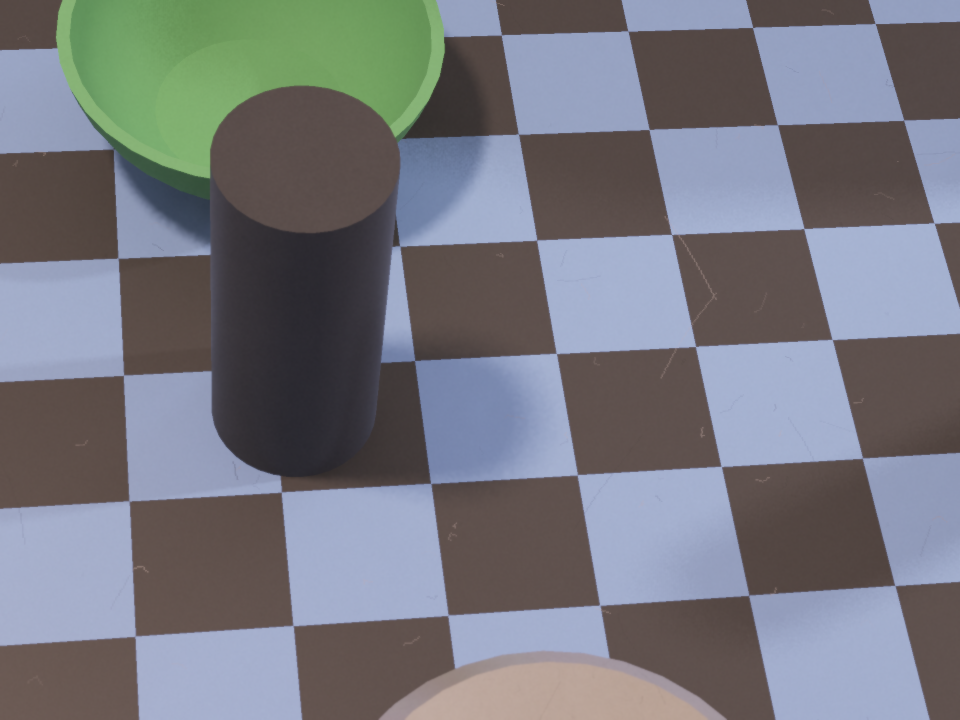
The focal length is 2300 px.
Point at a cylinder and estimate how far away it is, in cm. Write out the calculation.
Pixel: (299, 276)
Edges: (211, 281), (388, 281)
Size in pixels = 388 − 211 = 177 px
Physical size ≈ 3.5 cm
Distance from the camera = focal length × physical size / size in pixels = 2300 × 3.5 / 177 = 45.5 cm
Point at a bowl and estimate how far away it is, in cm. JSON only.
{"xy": [233, 58], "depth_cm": 56.0}
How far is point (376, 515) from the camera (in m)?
0.495
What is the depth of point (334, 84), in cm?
55.8
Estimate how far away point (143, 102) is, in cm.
54.7
